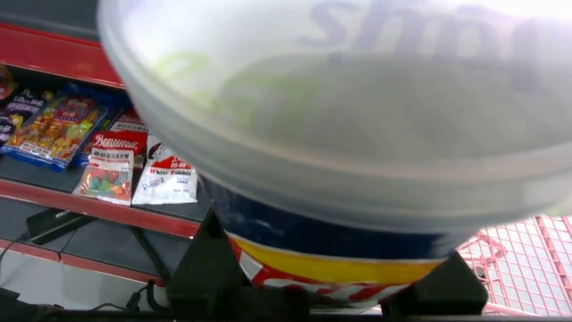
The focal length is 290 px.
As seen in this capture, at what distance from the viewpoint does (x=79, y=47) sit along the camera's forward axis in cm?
28.3

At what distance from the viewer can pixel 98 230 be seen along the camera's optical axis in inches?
39.94

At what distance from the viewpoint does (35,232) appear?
37.42 inches

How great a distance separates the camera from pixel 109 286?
38.50 inches

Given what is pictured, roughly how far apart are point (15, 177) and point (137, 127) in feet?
0.899

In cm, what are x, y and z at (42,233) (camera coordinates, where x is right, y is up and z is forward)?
(-78.0, -23.0, 94.9)

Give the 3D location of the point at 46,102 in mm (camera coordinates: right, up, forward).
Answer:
(-591, 151, 731)

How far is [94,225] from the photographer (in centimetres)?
102.0

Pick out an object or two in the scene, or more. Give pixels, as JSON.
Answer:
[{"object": "red wire grid", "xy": [536, 259]}]

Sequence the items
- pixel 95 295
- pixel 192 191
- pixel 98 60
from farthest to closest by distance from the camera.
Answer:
1. pixel 95 295
2. pixel 192 191
3. pixel 98 60

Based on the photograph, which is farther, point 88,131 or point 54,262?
point 54,262

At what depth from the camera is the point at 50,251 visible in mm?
966

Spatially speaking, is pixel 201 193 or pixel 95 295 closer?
pixel 201 193

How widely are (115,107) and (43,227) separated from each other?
0.541 m

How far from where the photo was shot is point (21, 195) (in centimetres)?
65.9

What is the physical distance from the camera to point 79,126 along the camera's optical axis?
2.307 ft

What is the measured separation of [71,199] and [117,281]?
1.563ft

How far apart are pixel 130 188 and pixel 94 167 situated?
0.099 m
